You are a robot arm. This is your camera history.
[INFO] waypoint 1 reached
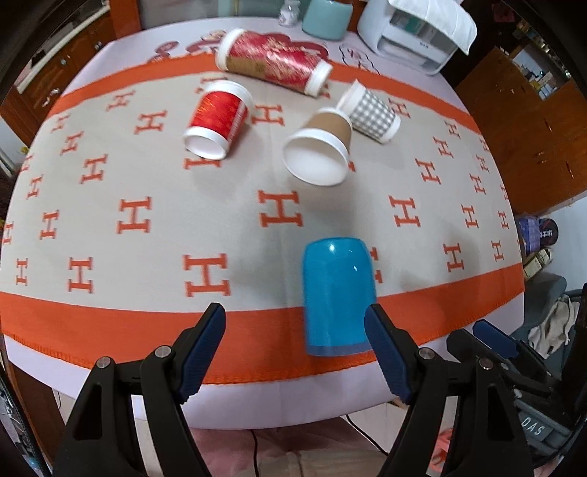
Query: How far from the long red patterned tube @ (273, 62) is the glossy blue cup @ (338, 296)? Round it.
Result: 33 cm
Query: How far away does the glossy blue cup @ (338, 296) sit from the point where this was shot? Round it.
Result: 19 cm
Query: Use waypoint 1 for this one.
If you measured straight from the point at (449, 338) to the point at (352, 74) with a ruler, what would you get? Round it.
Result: 49 cm
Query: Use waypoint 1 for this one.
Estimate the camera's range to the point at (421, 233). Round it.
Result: 29 cm
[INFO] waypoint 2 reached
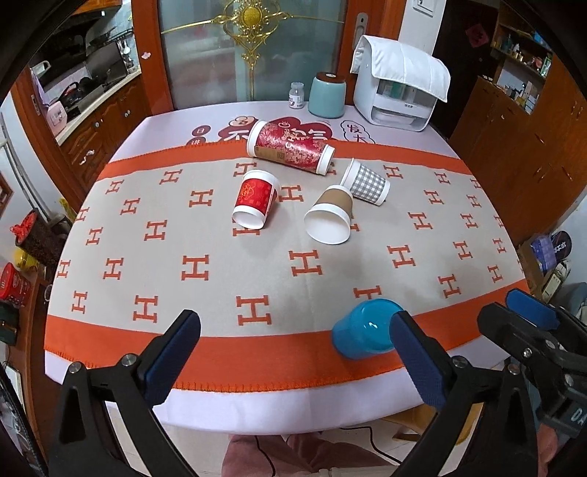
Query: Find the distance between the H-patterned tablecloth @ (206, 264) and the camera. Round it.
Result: 35 cm
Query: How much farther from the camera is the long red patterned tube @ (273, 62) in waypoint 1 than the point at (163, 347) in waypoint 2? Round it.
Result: 17 cm
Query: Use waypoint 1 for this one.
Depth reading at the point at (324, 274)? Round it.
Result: 20 cm
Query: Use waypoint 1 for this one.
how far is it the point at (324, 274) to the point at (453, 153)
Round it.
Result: 43 cm
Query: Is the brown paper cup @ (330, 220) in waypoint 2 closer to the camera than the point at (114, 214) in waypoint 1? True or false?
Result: false
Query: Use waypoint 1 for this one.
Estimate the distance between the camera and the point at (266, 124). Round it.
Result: 28 cm
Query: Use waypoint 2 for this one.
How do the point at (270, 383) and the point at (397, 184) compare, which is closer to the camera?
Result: the point at (270, 383)
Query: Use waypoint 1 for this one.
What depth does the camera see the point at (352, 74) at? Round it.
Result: 36 cm
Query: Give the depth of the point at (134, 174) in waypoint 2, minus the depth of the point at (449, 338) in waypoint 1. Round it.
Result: 33 cm
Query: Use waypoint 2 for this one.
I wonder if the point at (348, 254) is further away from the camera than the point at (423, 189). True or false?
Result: false
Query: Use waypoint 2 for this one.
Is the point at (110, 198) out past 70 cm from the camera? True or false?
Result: false
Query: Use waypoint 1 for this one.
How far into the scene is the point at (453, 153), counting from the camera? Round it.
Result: 36 cm
